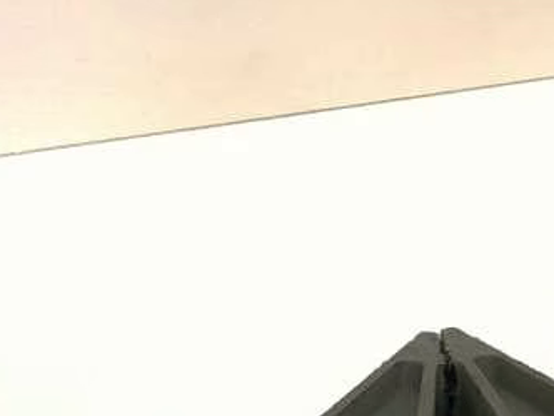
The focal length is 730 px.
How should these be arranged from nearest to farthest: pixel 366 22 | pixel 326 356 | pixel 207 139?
1. pixel 326 356
2. pixel 366 22
3. pixel 207 139

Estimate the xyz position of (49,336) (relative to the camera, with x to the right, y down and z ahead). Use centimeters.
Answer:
(-13.3, 7.7, 45.4)

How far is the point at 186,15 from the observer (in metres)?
0.473

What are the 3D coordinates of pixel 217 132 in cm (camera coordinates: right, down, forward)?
(-4.1, -5.4, 54.3)

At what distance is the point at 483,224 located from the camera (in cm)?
45.9

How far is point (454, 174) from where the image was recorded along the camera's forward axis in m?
0.487

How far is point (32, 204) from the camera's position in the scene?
52.1 centimetres

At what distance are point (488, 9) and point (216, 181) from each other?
0.221m

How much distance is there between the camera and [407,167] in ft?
1.632

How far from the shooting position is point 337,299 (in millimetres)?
440

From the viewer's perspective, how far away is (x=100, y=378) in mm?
432

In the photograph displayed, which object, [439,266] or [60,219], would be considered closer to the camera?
[439,266]

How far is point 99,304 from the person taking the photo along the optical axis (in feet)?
1.520

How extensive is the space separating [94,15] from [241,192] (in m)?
0.142

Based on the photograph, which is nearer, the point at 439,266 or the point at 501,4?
the point at 439,266

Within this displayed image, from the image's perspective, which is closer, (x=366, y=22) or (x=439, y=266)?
(x=439, y=266)

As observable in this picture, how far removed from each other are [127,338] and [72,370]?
3.5cm

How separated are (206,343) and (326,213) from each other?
11.6cm

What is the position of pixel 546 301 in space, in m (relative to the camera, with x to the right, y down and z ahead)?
(0.162, 0.056, 0.416)

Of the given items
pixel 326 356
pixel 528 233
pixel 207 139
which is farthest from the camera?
pixel 207 139

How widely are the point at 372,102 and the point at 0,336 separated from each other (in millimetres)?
293

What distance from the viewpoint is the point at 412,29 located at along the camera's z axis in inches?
19.35

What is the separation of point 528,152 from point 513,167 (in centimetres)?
1.9
